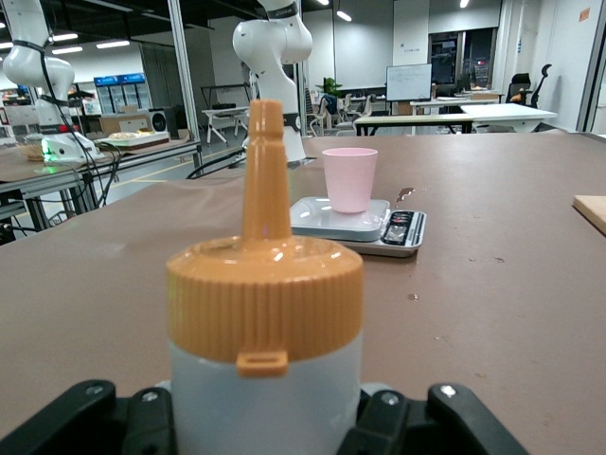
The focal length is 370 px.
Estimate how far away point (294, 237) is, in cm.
10.2
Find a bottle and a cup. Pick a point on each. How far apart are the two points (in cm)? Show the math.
Bottle: pixel (266, 300), depth ~ 8.0 cm
Cup: pixel (347, 166), depth ~ 48.8 cm
Offset across the image ~ 11.9 cm
Depth offset = 48.8 - 8.0 = 40.8 cm
Straight-line distance = sqrt(offset across the image**2 + depth offset**2) = sqrt(11.9**2 + 40.8**2) = 42.5 cm
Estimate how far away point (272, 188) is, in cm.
9.6
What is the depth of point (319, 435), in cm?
8.7
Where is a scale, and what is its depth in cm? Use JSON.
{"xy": [382, 231], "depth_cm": 49.0}
